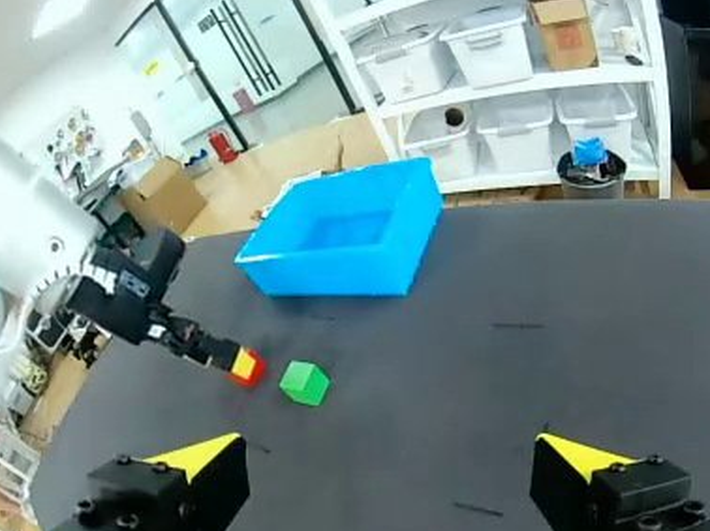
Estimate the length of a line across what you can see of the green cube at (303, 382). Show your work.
True size ≈ 4.4 cm
Opposite edges: (283, 372), (325, 393)
Size in pixels = √((325 − 283)² + (393 − 372)²) = 47 px
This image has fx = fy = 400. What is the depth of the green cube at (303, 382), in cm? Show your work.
Distance = focal length × true size / size in pixels = 400 × 4.4 / 47 = 37.4 cm
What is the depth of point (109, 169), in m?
3.069
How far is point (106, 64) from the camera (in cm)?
315.6
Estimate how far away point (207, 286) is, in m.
0.613
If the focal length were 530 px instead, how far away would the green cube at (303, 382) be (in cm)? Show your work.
Distance = focal length × true size / size in pixels = 530 × 4.4 / 47 = 49.6 cm
